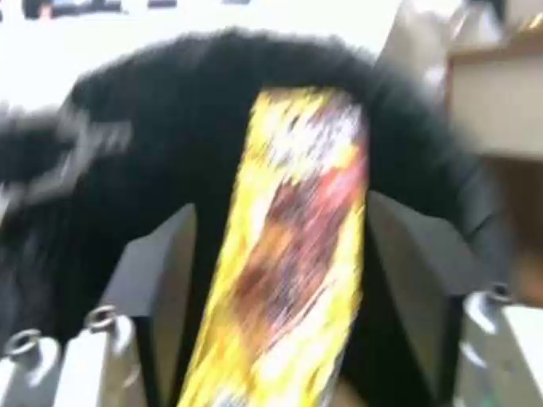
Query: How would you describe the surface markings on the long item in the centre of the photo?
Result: It is mostly yellow, with irregular patches of reddish brown and white.
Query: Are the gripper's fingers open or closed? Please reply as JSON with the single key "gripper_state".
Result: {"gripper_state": "open"}
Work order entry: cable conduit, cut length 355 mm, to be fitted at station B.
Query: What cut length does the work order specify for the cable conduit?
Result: The work order specifies a cut length of 355 mm.
Query: Where along the depth axis is the wrapper located at 287,260, counting from the camera? Use a full sentence.
Result: The estimated depth of the wrapper located at 287,260 from the camera is 21.1 cm.
Query: Could you tell me how far apart the spot located at 191,84 and the wrapper located at 287,260 really are? Use a full sentence.
Result: In the real scene, the spot located at 191,84 and the wrapper located at 287,260 are separated by 12.6 cm, point to point.
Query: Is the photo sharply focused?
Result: No, the photo is blurry, particularly in the background.
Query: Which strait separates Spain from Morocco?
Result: The Strait of Gibraltar
